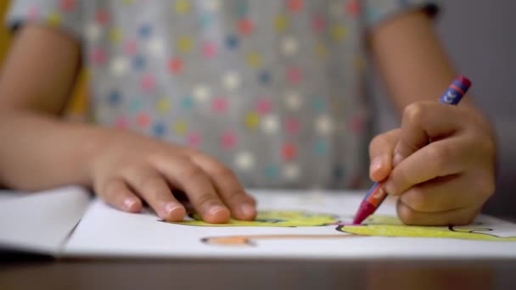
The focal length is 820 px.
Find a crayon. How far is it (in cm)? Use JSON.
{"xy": [378, 187], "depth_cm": 39.1}
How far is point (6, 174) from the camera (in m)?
0.535
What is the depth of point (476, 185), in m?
0.394
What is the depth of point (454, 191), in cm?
38.7
